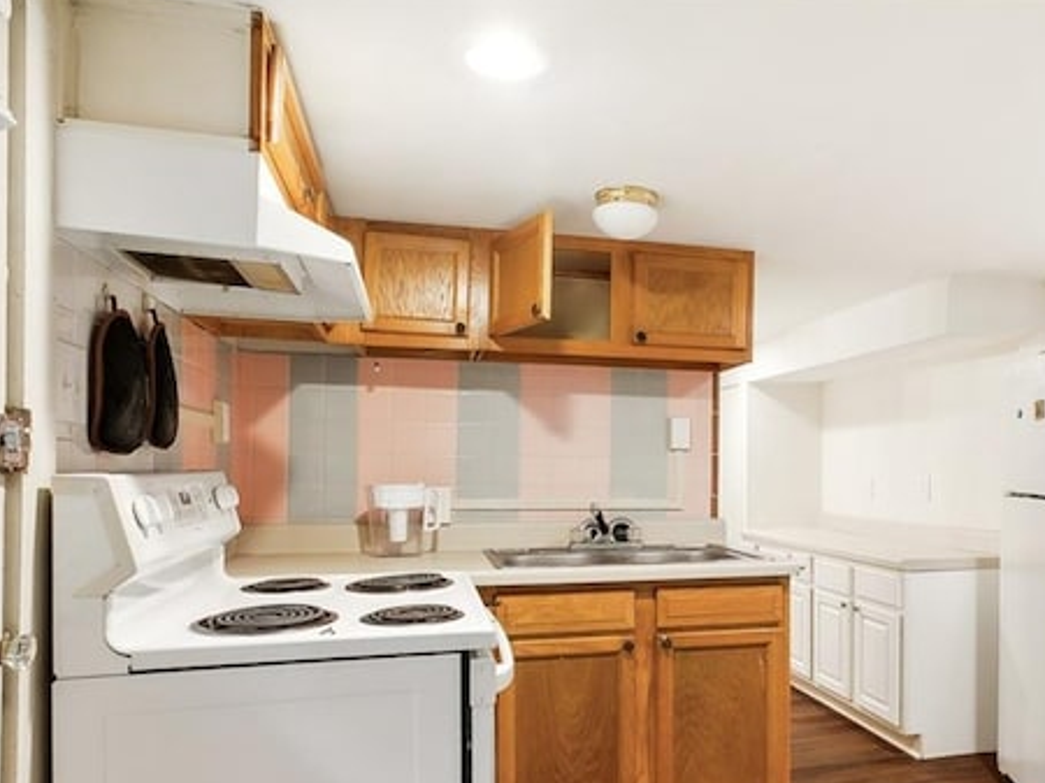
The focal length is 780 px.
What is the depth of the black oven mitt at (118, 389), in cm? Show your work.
Edge pixels: (118, 307), (118, 455)
Physical span ≈ 29.5 cm
Span in the image = 455 − 307 = 148 px
Distance = focal length × physical span / span in the image = 780 × 29.5 / 148 = 155.5 cm
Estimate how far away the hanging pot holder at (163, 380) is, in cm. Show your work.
Edge pixels: (157, 312), (157, 449)
Physical span ≈ 31.1 cm
Span in the image = 449 − 312 = 137 px
Distance = focal length × physical span / span in the image = 780 × 31.1 / 137 = 177.1 cm
